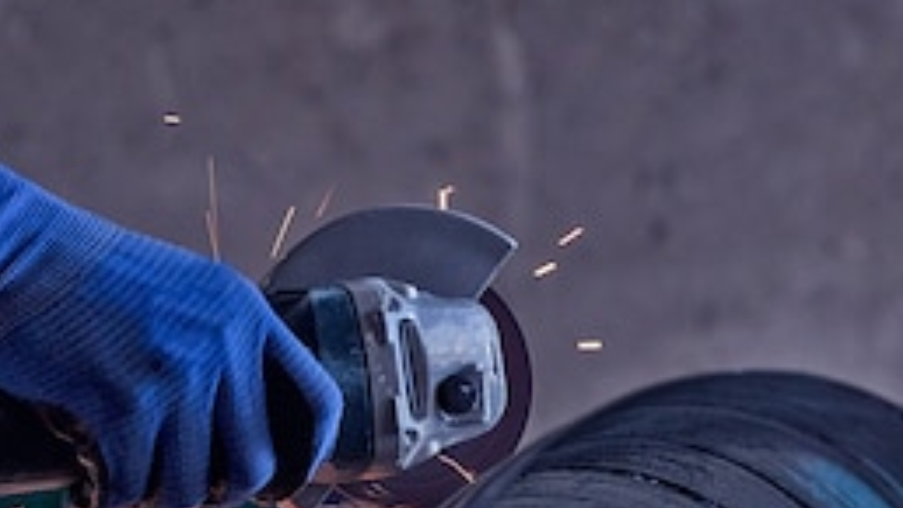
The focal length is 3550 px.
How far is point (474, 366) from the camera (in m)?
1.446
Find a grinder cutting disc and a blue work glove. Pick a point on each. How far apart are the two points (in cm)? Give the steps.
Grinder cutting disc: pixel (442, 275), depth ≈ 150.8 cm
Blue work glove: pixel (138, 355), depth ≈ 139.5 cm
Gap across the image ≈ 13.9 cm
Depth gap = 150.8 - 139.5 = 11.3 cm
Distance = √(gap across the image² + depth gap²) = √(13.9² + 11.3²) = 17.9 cm
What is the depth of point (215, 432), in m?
1.416
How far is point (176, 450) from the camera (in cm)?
141.0
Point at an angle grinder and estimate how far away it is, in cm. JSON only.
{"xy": [334, 306], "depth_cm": 144.2}
